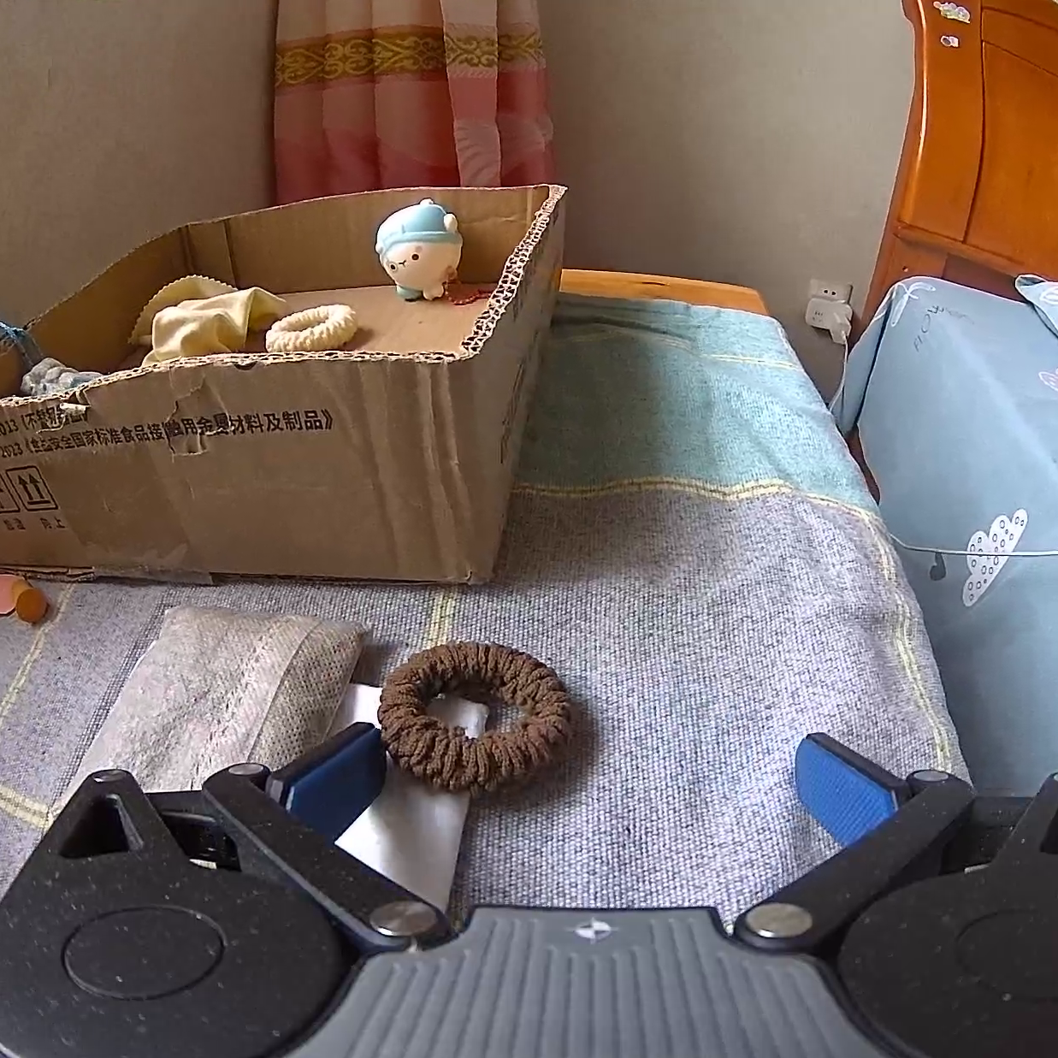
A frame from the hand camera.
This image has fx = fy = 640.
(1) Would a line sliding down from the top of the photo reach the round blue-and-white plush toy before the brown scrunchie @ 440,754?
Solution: yes
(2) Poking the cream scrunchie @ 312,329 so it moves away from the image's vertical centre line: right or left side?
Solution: right
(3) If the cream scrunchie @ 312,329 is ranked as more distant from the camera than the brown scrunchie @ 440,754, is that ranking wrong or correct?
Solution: correct
